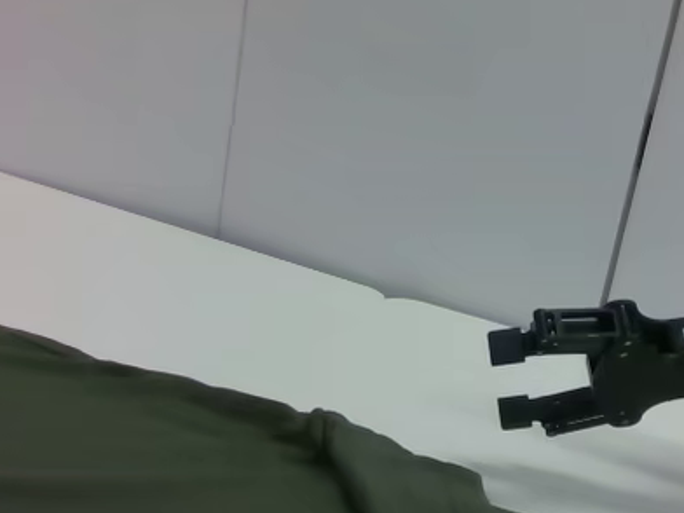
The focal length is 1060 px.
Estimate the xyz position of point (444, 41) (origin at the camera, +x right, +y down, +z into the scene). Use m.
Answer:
(0.085, -0.179, 0.903)

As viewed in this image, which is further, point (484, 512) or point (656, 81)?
point (656, 81)

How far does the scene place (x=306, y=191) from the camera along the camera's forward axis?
98.8 cm

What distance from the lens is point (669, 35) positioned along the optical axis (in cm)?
82.3

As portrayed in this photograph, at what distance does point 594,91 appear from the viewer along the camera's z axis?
2.802ft

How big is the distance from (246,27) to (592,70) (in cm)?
32.0

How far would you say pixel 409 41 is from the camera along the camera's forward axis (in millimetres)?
917

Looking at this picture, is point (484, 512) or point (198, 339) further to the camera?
point (198, 339)

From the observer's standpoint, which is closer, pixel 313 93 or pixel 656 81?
pixel 656 81

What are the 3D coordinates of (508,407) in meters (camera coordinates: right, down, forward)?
(0.095, 0.086, 0.598)

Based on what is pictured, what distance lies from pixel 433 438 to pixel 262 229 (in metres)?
0.416

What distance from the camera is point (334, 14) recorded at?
94.5 cm

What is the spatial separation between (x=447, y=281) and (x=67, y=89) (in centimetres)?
44.0

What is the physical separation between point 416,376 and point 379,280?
8.73 inches

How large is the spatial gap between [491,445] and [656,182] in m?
0.302

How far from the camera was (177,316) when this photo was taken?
2.613ft

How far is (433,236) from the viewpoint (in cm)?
93.7

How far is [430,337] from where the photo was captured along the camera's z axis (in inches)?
33.37

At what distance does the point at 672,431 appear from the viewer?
72.4cm

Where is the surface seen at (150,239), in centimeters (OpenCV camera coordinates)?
(-17.8, -1.5, 99.4)

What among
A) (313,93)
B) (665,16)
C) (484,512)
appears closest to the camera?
(484,512)

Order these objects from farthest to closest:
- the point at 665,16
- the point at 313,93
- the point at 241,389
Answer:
the point at 313,93 > the point at 665,16 > the point at 241,389

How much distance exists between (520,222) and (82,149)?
1.522ft
